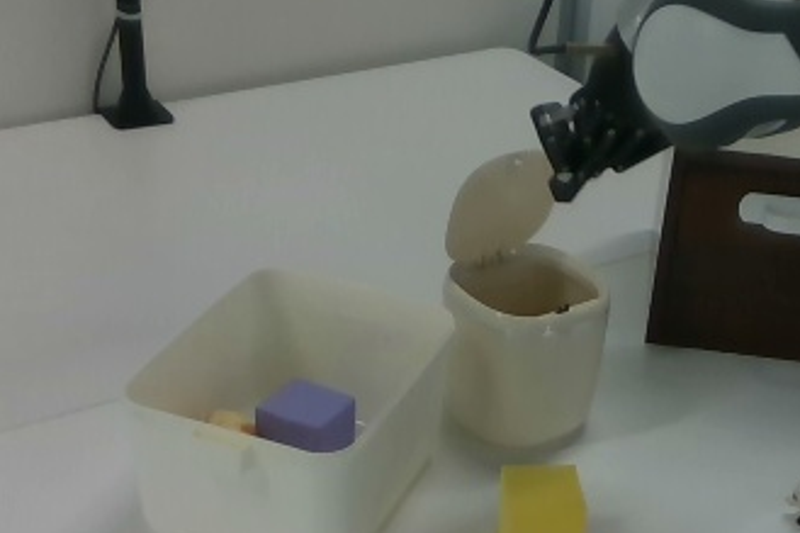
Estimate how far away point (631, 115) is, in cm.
102.9
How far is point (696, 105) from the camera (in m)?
0.832
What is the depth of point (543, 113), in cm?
105.7
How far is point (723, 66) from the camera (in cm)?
81.2
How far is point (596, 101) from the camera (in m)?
1.040
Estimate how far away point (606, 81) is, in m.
1.023
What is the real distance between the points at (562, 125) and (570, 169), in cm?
5.8
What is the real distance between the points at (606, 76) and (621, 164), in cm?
11.2
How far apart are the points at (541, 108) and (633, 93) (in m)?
0.078
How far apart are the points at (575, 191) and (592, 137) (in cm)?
7.1
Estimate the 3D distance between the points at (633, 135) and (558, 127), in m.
0.056
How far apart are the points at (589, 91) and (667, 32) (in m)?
0.214
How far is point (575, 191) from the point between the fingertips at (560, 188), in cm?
1.8
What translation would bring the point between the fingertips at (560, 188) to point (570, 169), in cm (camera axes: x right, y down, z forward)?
0.7, -0.9, -3.8
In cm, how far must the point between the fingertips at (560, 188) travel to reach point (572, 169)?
4.7
